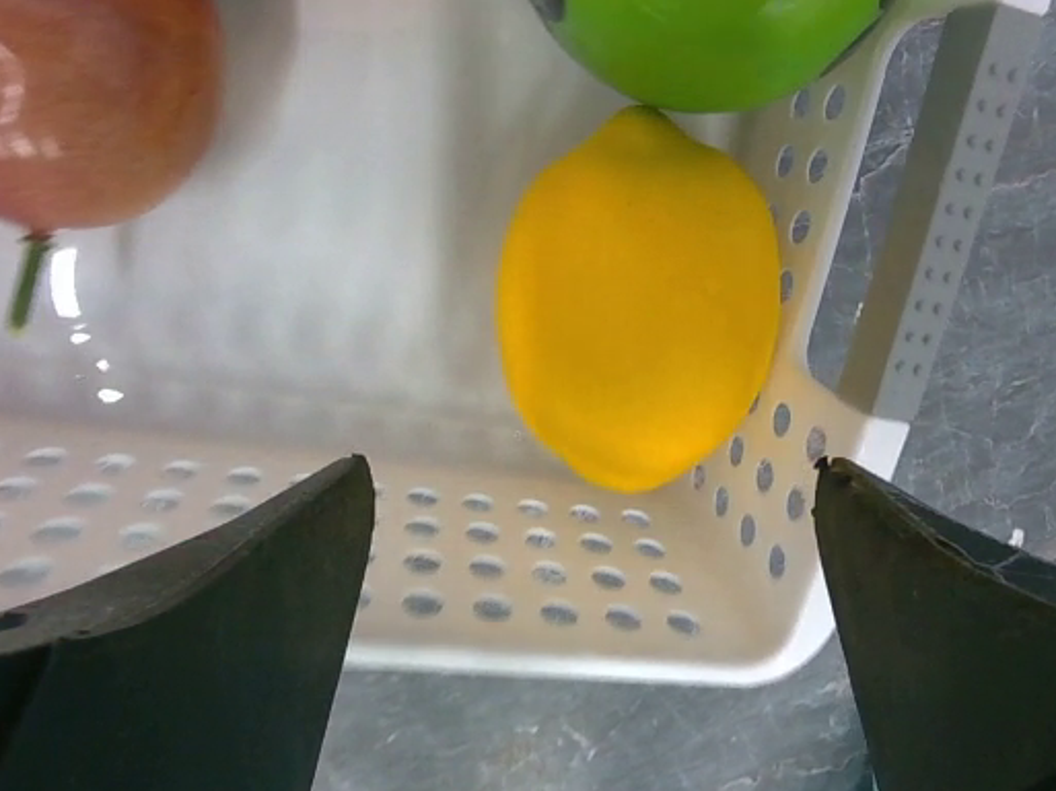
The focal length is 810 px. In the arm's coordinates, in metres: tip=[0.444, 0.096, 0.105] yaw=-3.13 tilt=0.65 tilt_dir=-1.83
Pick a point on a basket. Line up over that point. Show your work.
Basket: pixel (293, 318)
Where the gripper would land: (563, 417)
Offset right in the picture: about -0.064 m
Offset up in the picture: about 0.015 m
Picture right, in the arm's axes = (cos(yaw), sin(yaw)) = (cos(-3.13), sin(-3.13)) = (-1.000, -0.012)
Picture up, in the arm's axes = (-sin(yaw), cos(yaw)) = (0.012, -1.000)
Move = offset right * picture right + offset up * picture up = -0.064 * (-1.000, -0.012) + 0.015 * (0.012, -1.000) = (0.064, -0.014) m
Target = tip + move = (0.444, 0.096) + (0.064, -0.014) = (0.508, 0.082) m
Distance to move = sqrt(0.064^2 + (-0.014)^2) = 0.066 m
Already lined up (within 0.02 m)? 0.066 >= 0.02, so no
